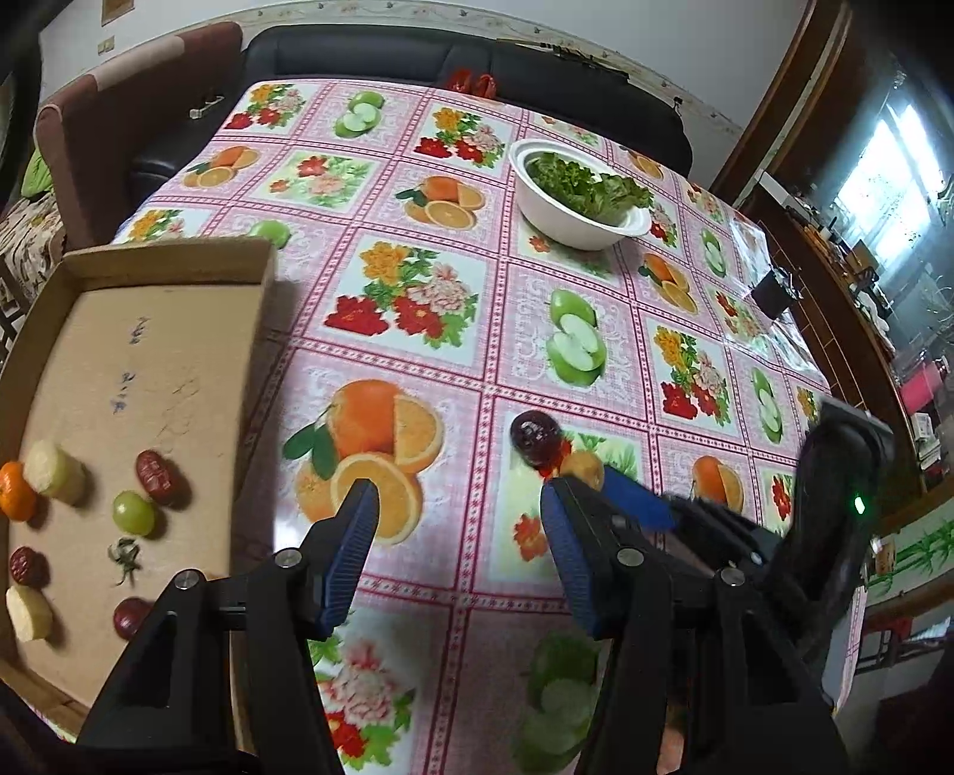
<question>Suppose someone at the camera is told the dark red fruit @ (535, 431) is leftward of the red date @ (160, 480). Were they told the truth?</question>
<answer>No.</answer>
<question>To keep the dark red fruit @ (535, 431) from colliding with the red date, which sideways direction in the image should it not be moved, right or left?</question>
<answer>Left.</answer>
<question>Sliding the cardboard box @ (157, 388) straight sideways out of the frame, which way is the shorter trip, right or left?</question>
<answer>Left.</answer>
